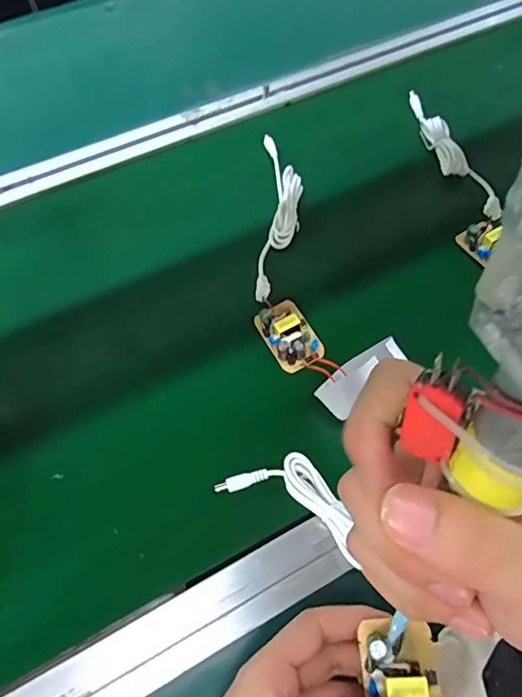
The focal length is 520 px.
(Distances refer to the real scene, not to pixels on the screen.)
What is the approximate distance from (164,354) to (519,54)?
582 mm

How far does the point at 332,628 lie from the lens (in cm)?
27.6

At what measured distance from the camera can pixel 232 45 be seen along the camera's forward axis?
1.023 m

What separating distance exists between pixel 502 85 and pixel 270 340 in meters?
0.508

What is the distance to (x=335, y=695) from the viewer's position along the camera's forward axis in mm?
277

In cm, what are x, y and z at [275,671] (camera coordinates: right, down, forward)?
(0.7, 15.8, 25.3)

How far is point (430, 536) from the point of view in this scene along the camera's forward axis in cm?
14.4

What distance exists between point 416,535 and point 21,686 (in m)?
0.289

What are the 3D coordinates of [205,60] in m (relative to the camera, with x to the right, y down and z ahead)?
(-0.110, -0.570, 1.020)

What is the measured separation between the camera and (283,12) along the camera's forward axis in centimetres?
102.0

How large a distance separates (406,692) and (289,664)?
0.186 feet

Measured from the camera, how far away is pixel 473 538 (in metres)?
0.141

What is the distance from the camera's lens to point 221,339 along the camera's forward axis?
0.547m

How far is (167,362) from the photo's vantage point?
0.542 meters

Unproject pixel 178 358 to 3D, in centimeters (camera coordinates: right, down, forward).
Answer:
(-8.7, 1.1, 54.4)

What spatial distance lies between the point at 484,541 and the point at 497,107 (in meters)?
0.693

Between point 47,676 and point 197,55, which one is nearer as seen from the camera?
point 47,676

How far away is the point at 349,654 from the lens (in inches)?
10.88

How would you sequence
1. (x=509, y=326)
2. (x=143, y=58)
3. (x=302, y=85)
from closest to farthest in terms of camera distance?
(x=509, y=326) → (x=302, y=85) → (x=143, y=58)

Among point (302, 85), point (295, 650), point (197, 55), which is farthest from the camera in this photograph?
point (197, 55)

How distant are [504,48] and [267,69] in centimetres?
55.2

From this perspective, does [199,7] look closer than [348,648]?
No
